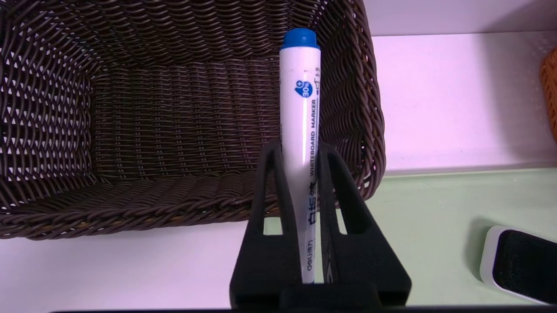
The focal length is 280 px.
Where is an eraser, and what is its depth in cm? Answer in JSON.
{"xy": [519, 261], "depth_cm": 25.3}
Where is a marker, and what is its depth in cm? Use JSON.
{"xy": [300, 130], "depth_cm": 12.2}
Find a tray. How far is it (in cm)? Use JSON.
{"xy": [435, 204], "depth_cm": 29.1}
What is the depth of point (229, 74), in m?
0.304
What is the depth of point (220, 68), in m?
0.304
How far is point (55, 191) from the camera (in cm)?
23.9
